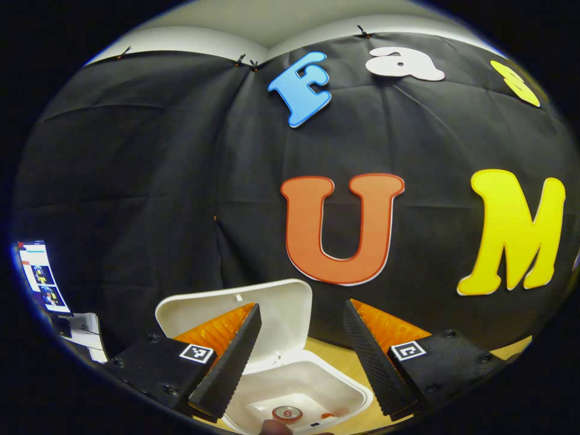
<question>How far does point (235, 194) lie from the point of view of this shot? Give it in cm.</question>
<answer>61.6 cm.</answer>
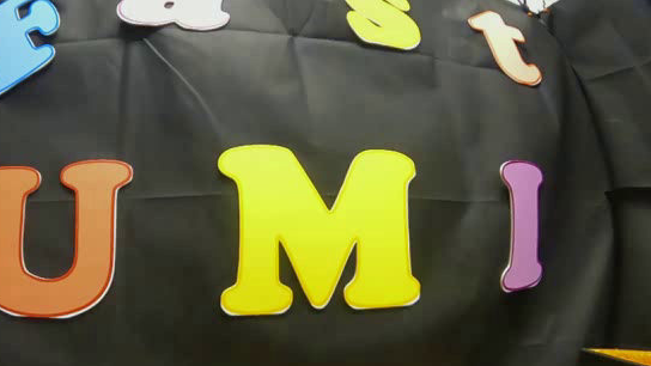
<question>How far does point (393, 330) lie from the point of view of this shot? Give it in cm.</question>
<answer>62.4 cm.</answer>
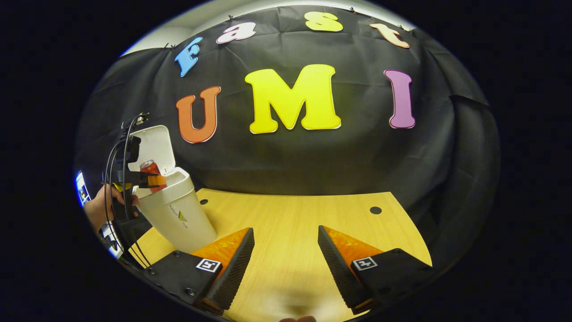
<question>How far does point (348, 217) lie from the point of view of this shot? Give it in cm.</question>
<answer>53.0 cm.</answer>
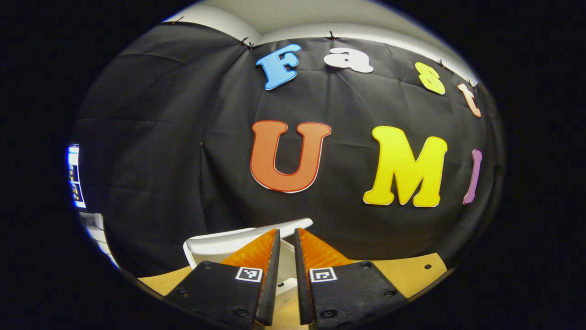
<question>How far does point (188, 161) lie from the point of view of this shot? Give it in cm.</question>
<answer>56.7 cm.</answer>
